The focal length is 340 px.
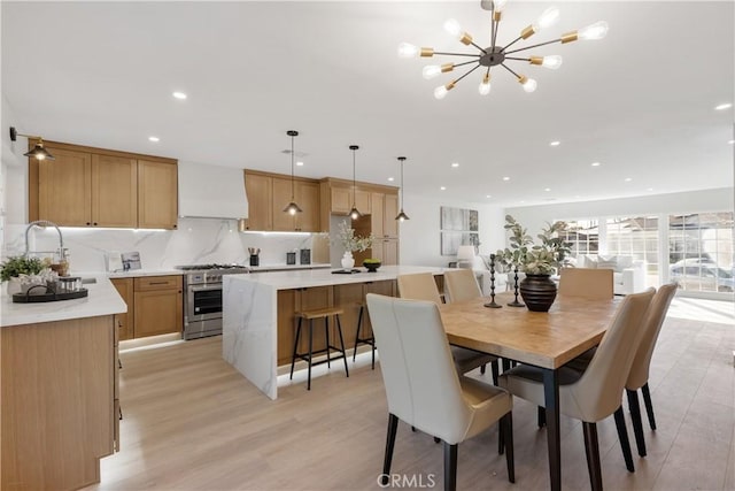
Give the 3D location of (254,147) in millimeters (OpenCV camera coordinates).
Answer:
(-1380, -1191, 4152)

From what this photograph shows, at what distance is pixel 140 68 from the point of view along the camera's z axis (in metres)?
2.29

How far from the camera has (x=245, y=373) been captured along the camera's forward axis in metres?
3.17

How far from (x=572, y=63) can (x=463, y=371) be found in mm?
2173

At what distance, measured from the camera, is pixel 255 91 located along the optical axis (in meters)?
2.66

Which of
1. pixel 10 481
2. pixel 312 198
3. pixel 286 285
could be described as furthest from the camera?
pixel 312 198

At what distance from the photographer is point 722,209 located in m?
7.39

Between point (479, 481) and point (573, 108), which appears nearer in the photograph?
point (479, 481)

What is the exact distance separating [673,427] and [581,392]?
1350 millimetres

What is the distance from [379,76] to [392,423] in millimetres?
2225

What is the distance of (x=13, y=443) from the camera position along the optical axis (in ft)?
5.14

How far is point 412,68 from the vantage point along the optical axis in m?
2.33

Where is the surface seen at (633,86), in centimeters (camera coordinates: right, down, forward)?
(204, -122, 261)

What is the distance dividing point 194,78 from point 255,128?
102 centimetres

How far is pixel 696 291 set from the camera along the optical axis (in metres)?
7.79

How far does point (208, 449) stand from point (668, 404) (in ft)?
10.9

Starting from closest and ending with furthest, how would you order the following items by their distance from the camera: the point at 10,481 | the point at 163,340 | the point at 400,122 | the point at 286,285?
the point at 10,481 → the point at 286,285 → the point at 400,122 → the point at 163,340

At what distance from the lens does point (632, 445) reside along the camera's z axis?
6.77 feet

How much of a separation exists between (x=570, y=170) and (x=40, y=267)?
649 centimetres

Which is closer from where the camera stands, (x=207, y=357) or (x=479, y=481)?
(x=479, y=481)

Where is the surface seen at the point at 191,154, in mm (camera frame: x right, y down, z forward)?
(-2295, -1181, 4430)

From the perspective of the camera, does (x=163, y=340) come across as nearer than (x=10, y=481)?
No

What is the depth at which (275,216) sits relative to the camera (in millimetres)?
5527
